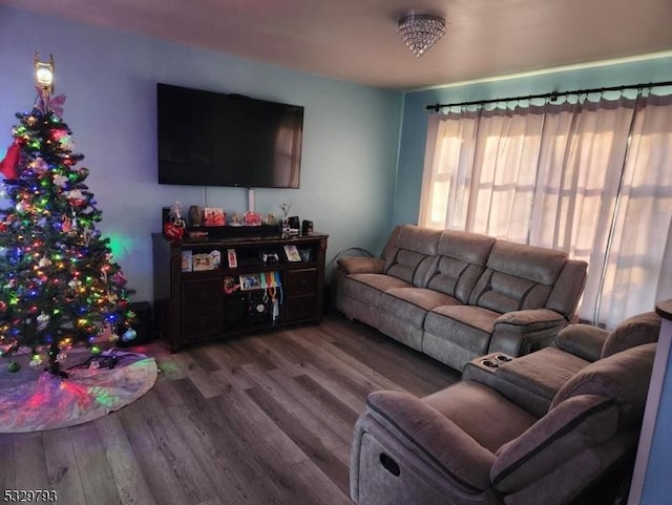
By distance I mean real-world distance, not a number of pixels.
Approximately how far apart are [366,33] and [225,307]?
8.10 feet

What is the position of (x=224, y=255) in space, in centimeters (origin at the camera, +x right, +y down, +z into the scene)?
(-98, 3, 363)

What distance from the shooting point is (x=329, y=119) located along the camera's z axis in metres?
4.47

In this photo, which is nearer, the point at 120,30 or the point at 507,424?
the point at 507,424

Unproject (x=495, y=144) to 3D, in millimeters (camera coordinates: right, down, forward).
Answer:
(1534, -1043, 4004)

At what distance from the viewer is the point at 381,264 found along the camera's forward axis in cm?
455

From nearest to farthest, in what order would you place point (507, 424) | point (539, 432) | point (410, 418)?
point (539, 432) → point (410, 418) → point (507, 424)

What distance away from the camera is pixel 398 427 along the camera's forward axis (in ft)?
5.11

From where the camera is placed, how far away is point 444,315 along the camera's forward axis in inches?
130

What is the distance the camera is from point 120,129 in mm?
3346

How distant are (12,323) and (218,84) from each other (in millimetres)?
2451

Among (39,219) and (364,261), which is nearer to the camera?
(39,219)

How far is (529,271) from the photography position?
340 centimetres

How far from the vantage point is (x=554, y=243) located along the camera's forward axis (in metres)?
3.57

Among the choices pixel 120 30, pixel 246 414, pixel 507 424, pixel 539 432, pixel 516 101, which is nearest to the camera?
pixel 539 432

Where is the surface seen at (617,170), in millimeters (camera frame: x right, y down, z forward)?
(2156, -626, 3176)

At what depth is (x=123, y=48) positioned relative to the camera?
326cm

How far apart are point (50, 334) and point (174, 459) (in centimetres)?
125

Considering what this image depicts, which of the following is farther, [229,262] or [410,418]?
[229,262]

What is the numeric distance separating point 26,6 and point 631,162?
4438 mm

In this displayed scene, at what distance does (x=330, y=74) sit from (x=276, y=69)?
54cm

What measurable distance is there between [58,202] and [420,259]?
3124 millimetres

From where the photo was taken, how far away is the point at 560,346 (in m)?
2.62
